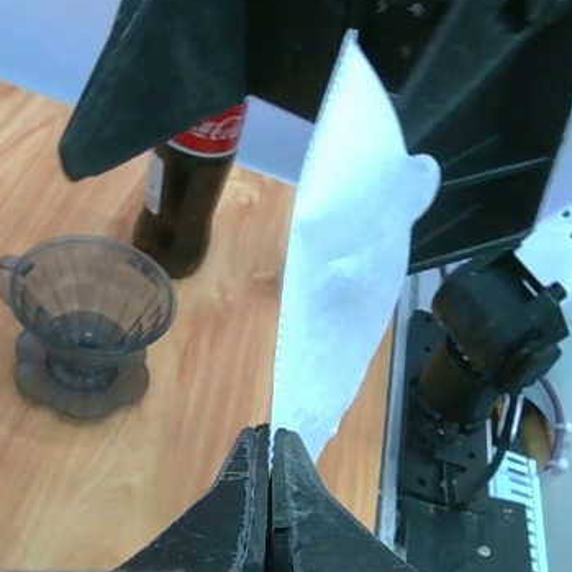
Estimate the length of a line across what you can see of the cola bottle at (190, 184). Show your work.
Real size ≈ 5.6 cm
Opposite edges: (148, 172), (220, 193)
Apparent size = √((220 - 148)² + (193 - 172)²) = 75 px
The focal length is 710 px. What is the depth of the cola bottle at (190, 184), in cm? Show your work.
Depth = focal length × real size / apparent size = 710 × 5.6 / 75 = 53.0 cm
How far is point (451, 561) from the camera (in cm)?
49.0
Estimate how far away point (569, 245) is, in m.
0.468
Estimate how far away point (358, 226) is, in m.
0.140
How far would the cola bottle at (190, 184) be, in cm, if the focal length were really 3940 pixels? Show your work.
Depth = focal length × real size / apparent size = 3940 × 5.6 / 75 = 294.2 cm
